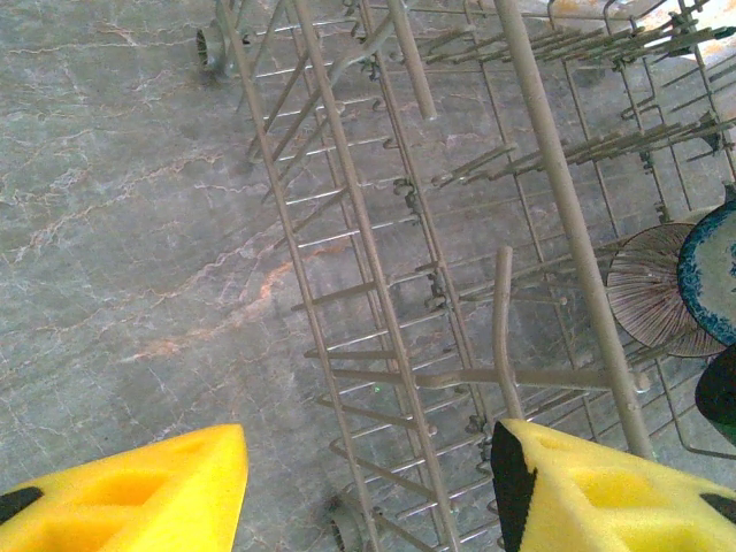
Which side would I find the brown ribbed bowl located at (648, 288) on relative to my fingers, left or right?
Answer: Right.
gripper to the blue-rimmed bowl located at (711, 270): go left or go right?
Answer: Right.
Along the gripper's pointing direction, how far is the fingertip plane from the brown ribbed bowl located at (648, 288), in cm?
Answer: 29.7 cm.
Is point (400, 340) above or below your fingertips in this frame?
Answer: Above.
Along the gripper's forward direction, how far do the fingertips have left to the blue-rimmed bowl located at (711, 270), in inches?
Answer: 9.2 in.
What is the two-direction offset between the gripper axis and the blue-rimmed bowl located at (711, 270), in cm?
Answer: Right by 25.3 cm, down by 6.8 cm.
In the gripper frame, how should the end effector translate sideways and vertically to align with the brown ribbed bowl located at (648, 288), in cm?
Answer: Right by 25.3 cm, down by 11.4 cm.
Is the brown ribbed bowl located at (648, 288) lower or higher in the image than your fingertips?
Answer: Higher.
